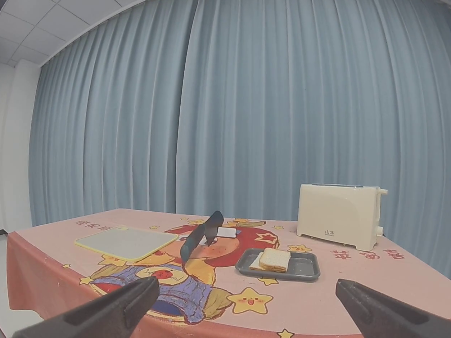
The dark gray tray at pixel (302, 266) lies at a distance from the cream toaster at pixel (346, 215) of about 19 centimetres.
